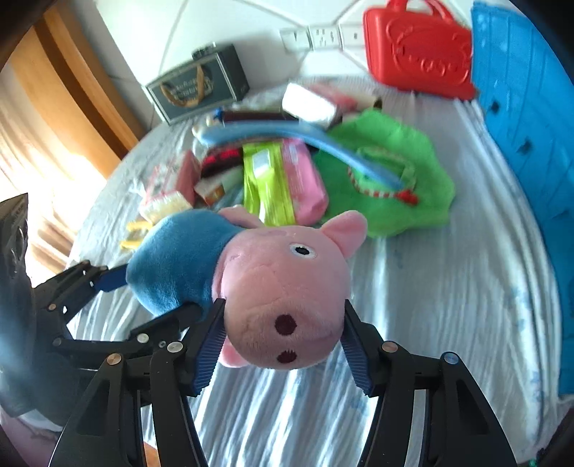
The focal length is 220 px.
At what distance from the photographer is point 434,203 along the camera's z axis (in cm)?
21.7

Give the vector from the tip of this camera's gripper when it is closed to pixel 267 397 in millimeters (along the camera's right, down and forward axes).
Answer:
(-14, 104, 38)

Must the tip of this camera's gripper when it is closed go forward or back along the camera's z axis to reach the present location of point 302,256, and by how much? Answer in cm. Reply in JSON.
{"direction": "back", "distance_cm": 2.2}

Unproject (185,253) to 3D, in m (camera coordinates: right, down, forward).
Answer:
(-0.060, 0.006, 0.127)

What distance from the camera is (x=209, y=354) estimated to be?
79 millimetres

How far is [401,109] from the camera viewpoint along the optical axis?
332mm

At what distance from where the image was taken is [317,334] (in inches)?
3.49

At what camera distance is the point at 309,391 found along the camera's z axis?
16.3 centimetres

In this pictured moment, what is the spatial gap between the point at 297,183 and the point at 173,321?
0.194 metres

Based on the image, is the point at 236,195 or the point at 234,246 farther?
the point at 236,195

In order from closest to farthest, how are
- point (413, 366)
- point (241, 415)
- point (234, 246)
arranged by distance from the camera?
point (413, 366) → point (234, 246) → point (241, 415)

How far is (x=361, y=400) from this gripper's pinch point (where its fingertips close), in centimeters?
11.8

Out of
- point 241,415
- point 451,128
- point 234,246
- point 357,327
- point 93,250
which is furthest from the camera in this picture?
point 93,250

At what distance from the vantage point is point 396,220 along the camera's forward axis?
214mm

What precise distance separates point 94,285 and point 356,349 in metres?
0.189

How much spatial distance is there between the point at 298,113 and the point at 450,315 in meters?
0.331

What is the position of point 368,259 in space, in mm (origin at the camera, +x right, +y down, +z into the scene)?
(87, 16, 212)

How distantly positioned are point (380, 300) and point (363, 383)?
0.449 ft

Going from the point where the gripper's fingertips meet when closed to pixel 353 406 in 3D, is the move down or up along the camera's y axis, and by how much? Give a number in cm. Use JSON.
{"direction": "down", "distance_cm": 10.2}

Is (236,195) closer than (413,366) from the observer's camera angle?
No

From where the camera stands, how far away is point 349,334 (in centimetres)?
8.9

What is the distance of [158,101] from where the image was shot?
1.541ft

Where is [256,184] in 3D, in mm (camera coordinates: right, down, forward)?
(-32, -74, 266)

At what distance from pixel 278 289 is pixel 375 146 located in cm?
27.4

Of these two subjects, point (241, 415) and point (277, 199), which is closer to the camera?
point (241, 415)

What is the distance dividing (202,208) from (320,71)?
1.728 feet

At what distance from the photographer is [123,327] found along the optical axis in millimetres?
241
